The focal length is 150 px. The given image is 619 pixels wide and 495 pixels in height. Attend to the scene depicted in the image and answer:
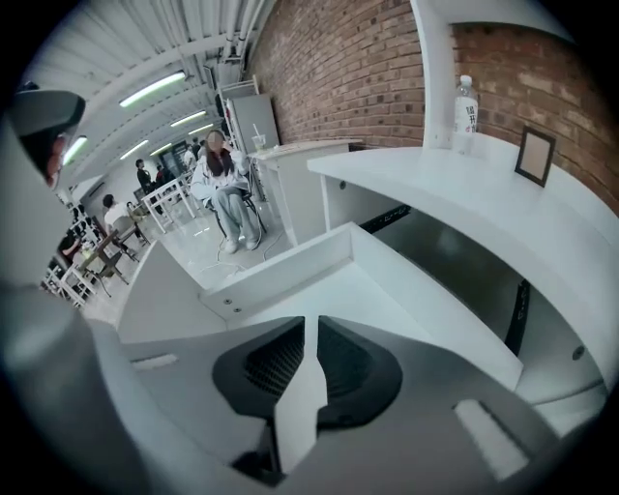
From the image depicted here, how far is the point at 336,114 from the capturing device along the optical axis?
2.684ft

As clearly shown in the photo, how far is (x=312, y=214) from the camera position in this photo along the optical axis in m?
0.902

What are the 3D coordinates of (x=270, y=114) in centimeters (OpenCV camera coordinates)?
(-54.8, -170.7, 149.9)

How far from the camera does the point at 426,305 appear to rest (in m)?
0.161

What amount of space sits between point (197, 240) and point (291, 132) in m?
1.784

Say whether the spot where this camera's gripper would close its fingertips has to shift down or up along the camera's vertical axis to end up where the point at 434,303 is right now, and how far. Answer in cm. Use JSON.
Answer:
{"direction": "down", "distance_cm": 2.3}

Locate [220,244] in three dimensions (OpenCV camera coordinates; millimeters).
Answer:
(-1005, 0, 1437)

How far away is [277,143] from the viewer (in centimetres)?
176.7

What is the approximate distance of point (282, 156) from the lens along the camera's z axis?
0.632 meters

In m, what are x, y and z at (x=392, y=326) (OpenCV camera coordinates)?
(0.123, 0.126, 0.189)

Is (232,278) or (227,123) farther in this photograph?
(227,123)

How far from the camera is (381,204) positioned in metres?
0.310

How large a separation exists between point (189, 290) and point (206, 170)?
139.6 centimetres

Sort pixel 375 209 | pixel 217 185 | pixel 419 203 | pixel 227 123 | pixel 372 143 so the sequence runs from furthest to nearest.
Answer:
1. pixel 227 123
2. pixel 217 185
3. pixel 372 143
4. pixel 375 209
5. pixel 419 203

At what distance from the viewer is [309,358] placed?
177mm

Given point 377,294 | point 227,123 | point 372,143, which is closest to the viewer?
point 377,294

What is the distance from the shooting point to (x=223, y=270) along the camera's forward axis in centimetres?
112.1

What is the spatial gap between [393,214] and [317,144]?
61.4 cm

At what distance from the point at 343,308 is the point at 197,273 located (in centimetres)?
146.1

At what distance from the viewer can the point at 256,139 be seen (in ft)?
2.673

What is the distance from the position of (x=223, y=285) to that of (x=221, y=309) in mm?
55

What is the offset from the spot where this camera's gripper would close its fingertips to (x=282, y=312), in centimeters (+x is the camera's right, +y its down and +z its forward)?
(-4.3, 6.5, 12.8)

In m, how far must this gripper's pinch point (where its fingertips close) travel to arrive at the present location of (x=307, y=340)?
0.129

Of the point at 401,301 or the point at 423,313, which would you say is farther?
the point at 401,301

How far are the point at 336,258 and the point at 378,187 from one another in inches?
7.45

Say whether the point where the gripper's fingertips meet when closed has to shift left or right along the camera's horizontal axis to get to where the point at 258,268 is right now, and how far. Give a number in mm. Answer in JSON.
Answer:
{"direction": "left", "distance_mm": 75}

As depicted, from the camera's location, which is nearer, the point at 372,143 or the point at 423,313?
the point at 423,313
